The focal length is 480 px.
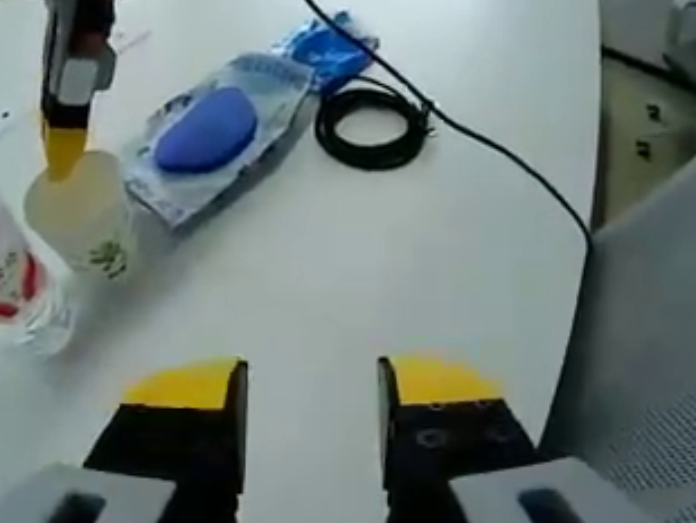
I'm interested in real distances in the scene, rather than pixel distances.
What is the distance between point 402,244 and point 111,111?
330 mm

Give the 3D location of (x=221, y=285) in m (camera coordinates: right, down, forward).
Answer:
(-0.090, 0.019, 0.336)

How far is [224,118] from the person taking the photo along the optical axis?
412 millimetres

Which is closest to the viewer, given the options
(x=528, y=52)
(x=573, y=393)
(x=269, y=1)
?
(x=573, y=393)

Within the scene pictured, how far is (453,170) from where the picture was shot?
1.387 ft

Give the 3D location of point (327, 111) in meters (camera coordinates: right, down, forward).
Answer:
(-0.019, -0.145, 0.445)

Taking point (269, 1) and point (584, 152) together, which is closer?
point (584, 152)

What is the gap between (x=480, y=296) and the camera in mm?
347

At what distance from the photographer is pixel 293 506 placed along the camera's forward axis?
0.831ft

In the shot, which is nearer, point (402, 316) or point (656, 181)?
point (402, 316)

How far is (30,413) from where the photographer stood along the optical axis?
25.8 cm

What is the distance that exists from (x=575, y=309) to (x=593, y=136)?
0.765 feet

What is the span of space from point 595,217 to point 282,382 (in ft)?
4.748

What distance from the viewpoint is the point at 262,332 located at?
12.55 inches

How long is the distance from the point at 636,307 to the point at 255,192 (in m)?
0.318

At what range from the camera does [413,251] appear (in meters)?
0.367

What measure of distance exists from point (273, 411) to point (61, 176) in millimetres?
202

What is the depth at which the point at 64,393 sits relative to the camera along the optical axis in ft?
0.891

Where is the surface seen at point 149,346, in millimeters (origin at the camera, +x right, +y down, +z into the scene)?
(-132, 63, 302)

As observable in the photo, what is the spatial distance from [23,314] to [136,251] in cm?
11.3

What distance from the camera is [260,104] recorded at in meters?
0.428

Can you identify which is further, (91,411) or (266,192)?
(266,192)

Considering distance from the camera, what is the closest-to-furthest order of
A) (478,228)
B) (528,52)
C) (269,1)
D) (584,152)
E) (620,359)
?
(620,359) → (478,228) → (584,152) → (528,52) → (269,1)
